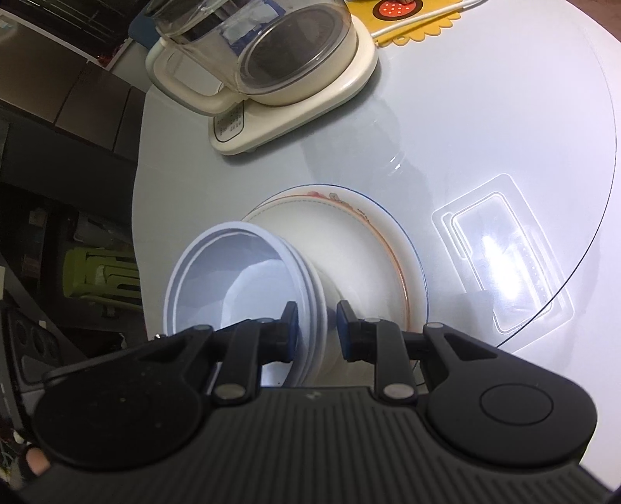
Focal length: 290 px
Weighing the plates at 368,240 against the green stool at 101,275 for camera distance, the nearer is the plates.
In the comparison between the spot at pixel 435,364 and the spot at pixel 490,193, the closer to the camera is the spot at pixel 435,364.
The direct distance between the green stool at 101,275 and the plates at 368,240 works out to 156 cm.
As for the spot at pixel 184,111 and the spot at pixel 472,113, the farther away is the spot at pixel 184,111.
The camera depth at the spot at pixel 158,54 is 20 cm.
Taking depth into account, the spot at pixel 435,364 and the spot at pixel 490,193 are 18 cm apart.
The camera sees the spot at pixel 474,72 at a depth of 22 cm.
The spot at pixel 228,293 has a depth from the camera of 19 cm.
